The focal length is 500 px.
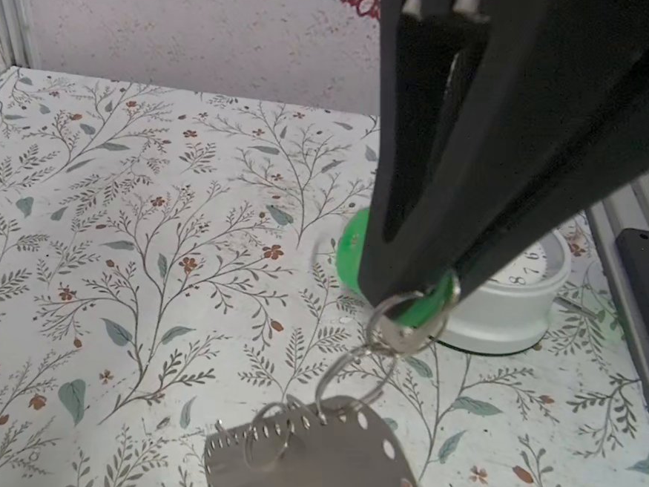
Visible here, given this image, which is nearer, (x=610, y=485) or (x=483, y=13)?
(x=483, y=13)

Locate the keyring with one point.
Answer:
[346, 485]

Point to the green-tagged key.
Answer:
(352, 246)

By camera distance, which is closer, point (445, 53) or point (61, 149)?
point (445, 53)

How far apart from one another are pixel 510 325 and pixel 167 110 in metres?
0.429

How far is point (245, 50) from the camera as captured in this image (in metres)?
0.683

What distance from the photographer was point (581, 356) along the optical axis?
16.62 inches

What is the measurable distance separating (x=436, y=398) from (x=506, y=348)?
0.067 meters

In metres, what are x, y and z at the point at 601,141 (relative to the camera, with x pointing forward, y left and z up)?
(0.106, -0.045, 0.016)

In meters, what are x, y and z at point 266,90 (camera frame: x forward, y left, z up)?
(0.711, 0.085, 0.199)

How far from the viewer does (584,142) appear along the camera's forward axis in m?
0.109

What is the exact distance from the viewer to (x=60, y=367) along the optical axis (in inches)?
12.53

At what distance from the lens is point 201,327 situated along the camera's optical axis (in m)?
0.372

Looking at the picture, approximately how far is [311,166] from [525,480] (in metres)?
0.326

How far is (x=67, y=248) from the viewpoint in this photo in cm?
40.6

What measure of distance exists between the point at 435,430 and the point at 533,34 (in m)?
0.296

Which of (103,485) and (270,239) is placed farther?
(270,239)

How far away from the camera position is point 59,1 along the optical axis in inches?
25.93

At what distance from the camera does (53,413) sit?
0.293 m
